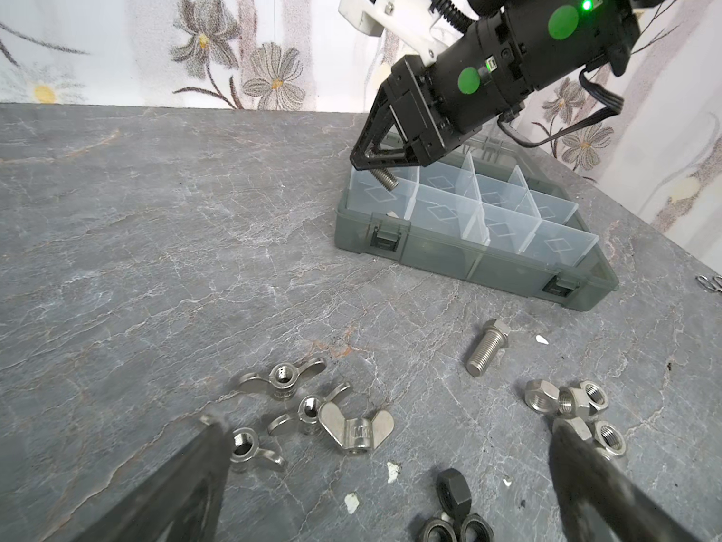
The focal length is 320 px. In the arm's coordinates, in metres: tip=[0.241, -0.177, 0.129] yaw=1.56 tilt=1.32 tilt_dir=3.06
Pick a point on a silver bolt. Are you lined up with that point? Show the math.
Silver bolt: at (494, 341)
Where the gripper would land if it went straight down: (331, 527)
Gap right in the image ≈ 0.127 m
Gap up in the image ≈ 0.126 m
Image right, in the arm's axes = (cos(yaw), sin(yaw)) = (cos(1.56), sin(1.56)) = (0.011, 1.000)
Image up, in the arm's axes = (-sin(yaw), cos(yaw)) = (-1.000, 0.011)
Move = gap right × image right + gap up × image up = 0.127 × (0.011, 1.000) + 0.126 × (-1.000, 0.011) = (-0.125, 0.128) m
Goal = tip + move = (0.241, -0.177) + (-0.125, 0.128) = (0.116, -0.049) m
Distance to move = √((-0.125)² + 0.128²) = 0.179 m
Lined up (within 0.02 m)? 0.179 ≥ 0.02, so no
